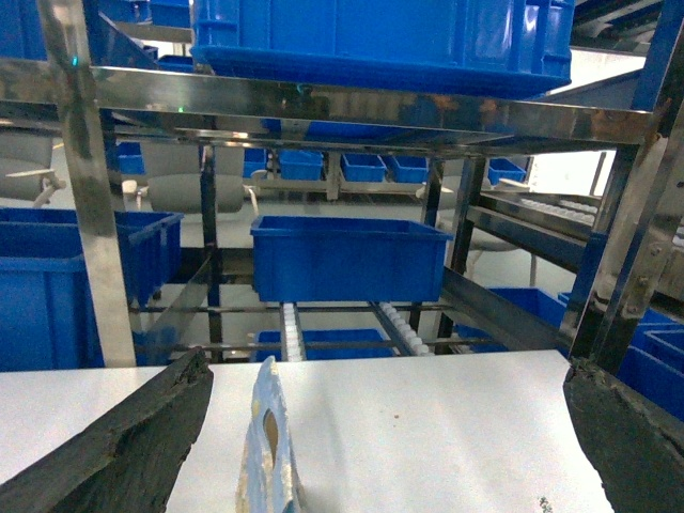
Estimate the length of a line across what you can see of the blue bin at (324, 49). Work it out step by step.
Physical span ≈ 41.4 cm
Edge pixels: (192, 49), (569, 49)
Apparent span = 569 − 192 = 377 px
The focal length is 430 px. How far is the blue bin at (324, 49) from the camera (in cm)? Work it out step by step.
Distance from the camera = focal length × physical span ÷ apparent span = 430 × 41.4 ÷ 377 = 47.2 cm
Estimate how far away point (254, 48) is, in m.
0.42
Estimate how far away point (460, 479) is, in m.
0.43
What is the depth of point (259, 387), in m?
0.32
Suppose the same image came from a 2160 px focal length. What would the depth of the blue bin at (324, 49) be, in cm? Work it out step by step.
Distance from the camera = focal length × physical span ÷ apparent span = 2160 × 41.4 ÷ 377 = 237.2 cm
